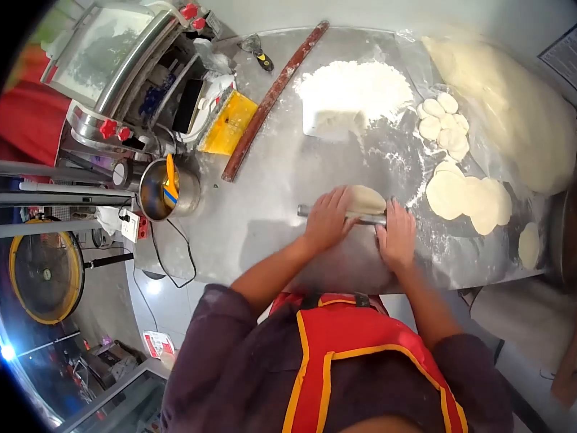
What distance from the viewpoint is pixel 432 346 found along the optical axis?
28.4 centimetres

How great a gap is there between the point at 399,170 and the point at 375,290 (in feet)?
1.007

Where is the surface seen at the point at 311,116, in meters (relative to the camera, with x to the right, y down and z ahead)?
(0.052, -0.245, 0.504)

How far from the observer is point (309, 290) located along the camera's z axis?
0.501 metres

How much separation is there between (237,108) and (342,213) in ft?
1.252

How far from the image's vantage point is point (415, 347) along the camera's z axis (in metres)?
0.192

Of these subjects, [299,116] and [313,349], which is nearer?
[313,349]

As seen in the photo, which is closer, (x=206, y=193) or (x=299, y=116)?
(x=299, y=116)

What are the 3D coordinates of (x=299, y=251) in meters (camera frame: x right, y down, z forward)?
(0.021, 0.068, 0.426)

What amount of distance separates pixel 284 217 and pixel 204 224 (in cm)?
22.6

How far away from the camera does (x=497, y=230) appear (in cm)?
41.5

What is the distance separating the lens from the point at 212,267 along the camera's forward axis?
1.866ft

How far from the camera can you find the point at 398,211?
44.9cm

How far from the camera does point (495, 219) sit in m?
0.412

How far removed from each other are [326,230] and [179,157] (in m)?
0.449

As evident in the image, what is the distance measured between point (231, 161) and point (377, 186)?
0.359m

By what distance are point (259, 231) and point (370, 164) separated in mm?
309

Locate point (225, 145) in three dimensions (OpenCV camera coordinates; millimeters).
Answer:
(-164, -179, 532)

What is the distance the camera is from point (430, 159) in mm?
466

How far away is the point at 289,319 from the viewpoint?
29.4cm
